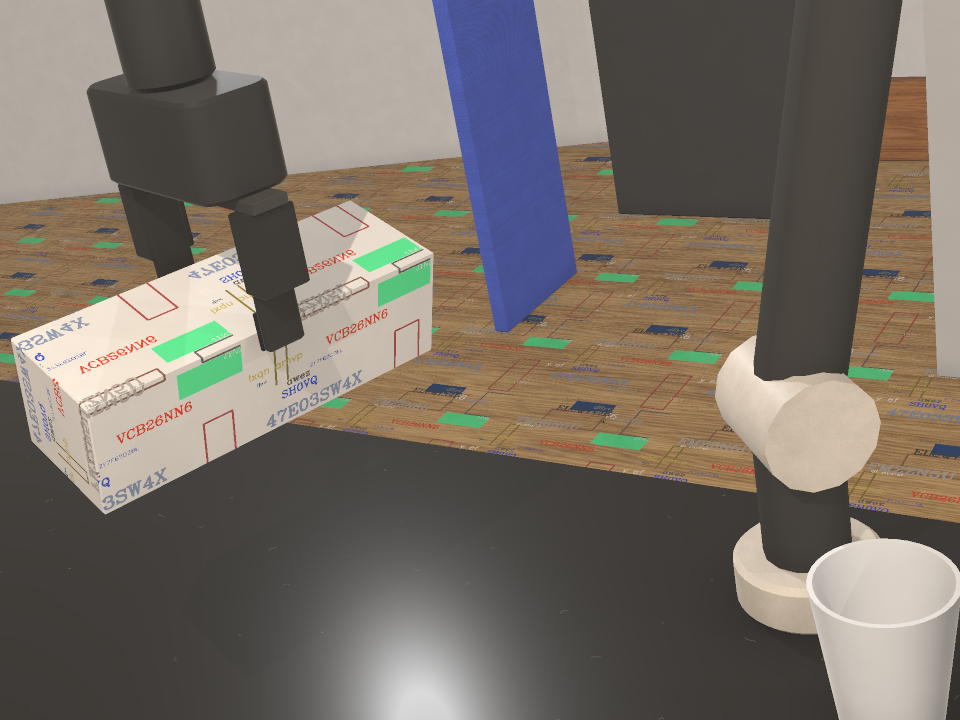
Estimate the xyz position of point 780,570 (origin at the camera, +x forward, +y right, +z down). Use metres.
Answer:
(0.844, 0.186, 0.131)

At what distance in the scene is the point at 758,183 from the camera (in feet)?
11.253

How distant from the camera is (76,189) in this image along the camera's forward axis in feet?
15.817

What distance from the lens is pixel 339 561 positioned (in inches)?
39.71

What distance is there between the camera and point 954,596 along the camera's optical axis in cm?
69.5

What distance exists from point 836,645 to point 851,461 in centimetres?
12.8

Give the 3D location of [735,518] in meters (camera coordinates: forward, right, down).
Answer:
(0.967, 0.181, 0.113)

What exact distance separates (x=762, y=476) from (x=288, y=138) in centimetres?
388.9

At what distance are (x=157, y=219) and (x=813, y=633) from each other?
1.509 ft

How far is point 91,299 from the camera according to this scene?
12.579ft

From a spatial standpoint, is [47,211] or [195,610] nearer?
[195,610]

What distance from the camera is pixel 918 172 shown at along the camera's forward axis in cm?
357.1

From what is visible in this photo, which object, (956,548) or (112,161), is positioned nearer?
(112,161)

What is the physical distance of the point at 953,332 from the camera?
2.531 meters

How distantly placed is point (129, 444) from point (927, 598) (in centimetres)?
43.1

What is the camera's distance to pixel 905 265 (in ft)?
10.064

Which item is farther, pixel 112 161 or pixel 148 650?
pixel 148 650
